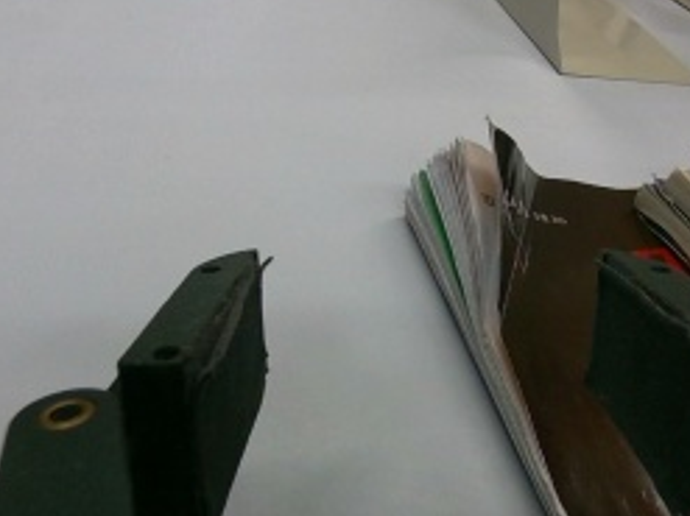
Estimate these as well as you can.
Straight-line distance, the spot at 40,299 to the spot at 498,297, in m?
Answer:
The vector from the spot at 40,299 to the spot at 498,297 has a length of 0.110 metres.
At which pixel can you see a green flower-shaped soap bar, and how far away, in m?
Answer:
I can't find the green flower-shaped soap bar in this picture.
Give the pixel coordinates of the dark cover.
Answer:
568,333
